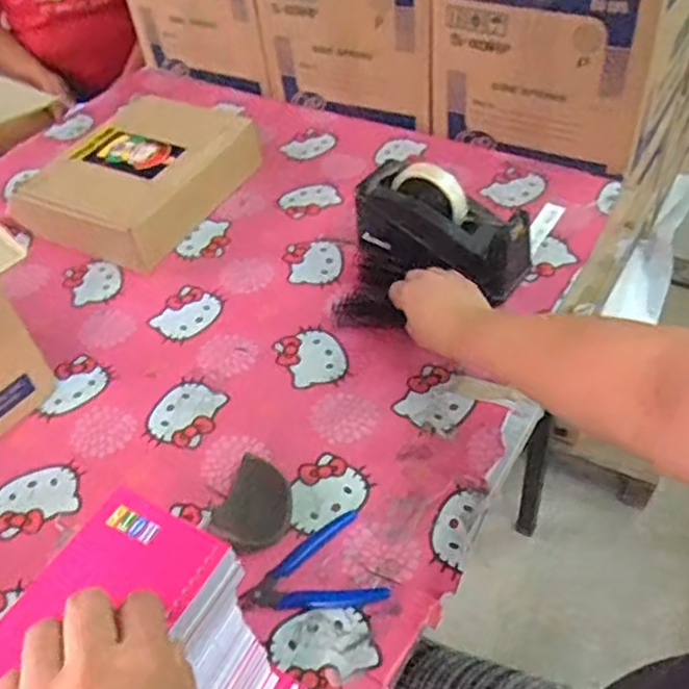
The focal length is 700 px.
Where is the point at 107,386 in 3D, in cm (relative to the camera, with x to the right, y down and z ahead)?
(-25.6, 4.6, 76.2)

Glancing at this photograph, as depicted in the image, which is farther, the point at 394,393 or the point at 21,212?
the point at 21,212

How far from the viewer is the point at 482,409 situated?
2.303 ft

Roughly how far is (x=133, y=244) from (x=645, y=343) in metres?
0.601

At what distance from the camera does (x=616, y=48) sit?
0.801 m

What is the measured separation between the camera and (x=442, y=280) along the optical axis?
2.219 ft

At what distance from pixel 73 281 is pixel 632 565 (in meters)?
1.105

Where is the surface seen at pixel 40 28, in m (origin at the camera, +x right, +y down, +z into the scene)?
(-0.651, -0.675, 1.507)

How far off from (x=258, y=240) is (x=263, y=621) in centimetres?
48.6

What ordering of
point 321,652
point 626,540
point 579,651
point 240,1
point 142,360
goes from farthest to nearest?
point 626,540 > point 579,651 > point 240,1 > point 142,360 > point 321,652

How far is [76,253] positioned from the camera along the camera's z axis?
91.8 centimetres

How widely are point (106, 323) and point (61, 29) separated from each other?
99.0cm

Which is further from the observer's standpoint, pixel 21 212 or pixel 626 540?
pixel 626 540

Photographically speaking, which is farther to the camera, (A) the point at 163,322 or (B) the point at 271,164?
(B) the point at 271,164

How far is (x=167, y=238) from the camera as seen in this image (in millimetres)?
888

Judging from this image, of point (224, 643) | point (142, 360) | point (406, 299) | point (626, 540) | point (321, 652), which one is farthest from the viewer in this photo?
point (626, 540)

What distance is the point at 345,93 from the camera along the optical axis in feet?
3.418

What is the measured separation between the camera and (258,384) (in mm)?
745

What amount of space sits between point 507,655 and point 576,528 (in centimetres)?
27.0

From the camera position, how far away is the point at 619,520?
1.348 metres

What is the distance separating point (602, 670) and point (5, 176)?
4.086ft

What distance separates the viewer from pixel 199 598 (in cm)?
36.5

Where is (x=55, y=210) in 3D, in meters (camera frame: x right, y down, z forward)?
(-0.352, -0.163, 0.860)
